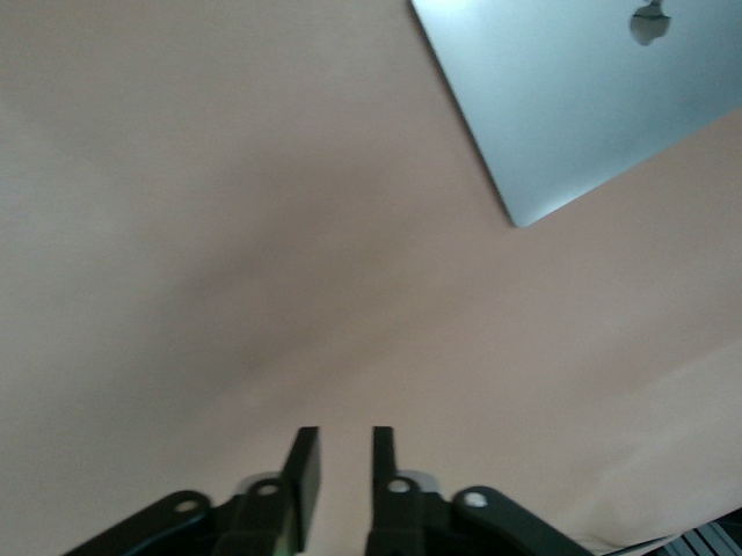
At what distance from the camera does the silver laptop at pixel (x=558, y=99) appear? 35.0 cm
